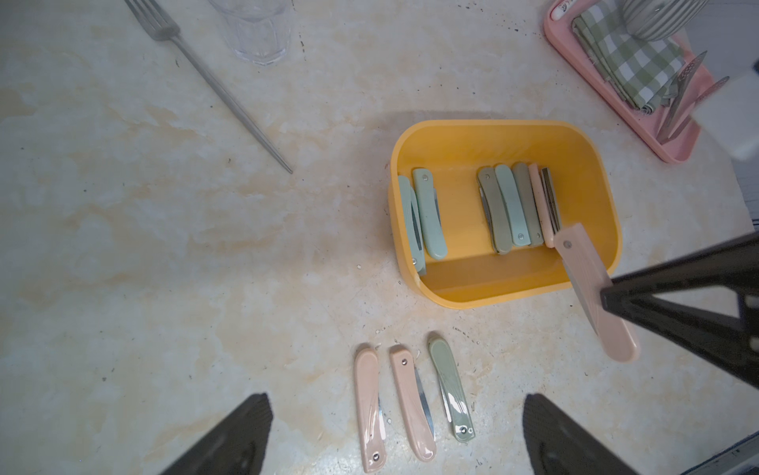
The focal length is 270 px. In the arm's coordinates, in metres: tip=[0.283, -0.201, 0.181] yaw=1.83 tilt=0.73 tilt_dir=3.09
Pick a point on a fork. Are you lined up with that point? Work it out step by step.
Fork: pixel (154, 18)
Spot straight below the gripper: (336, 339)
Gap right in the image ~ -0.191 m
Gap up in the image ~ 0.287 m
Image right, in the arm's axes = (cos(yaw), sin(yaw)) = (cos(1.83), sin(1.83)) = (-0.256, 0.967)
Image up, in the arm's axes = (-sin(yaw), cos(yaw)) = (-0.967, -0.256)
Move = gap right * image right + gap up * image up = -0.191 * (-0.256, 0.967) + 0.287 * (-0.967, -0.256) = (-0.229, -0.258) m
New position = tip + move = (0.283, -0.201) + (-0.229, -0.258) = (0.054, -0.459) m
Length of the move = sqrt((-0.229)**2 + (-0.258)**2) = 0.345 m
Lined up (within 0.02 m)? 0.345 >= 0.02, so no
